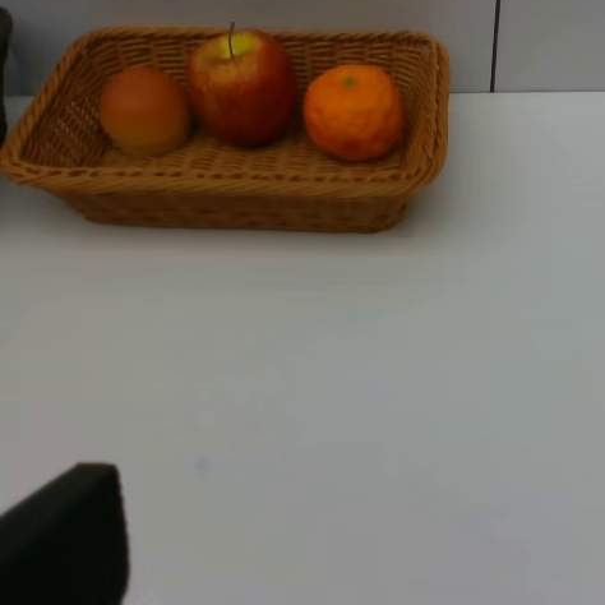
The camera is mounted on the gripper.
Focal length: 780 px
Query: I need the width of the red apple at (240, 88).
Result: About 7.9 centimeters.
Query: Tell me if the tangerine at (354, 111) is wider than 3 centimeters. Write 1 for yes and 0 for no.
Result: 1
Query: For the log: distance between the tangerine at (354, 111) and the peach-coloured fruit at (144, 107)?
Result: Roughly 15.6 centimeters.
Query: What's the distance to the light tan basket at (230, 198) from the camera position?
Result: Close to 52.4 centimeters.
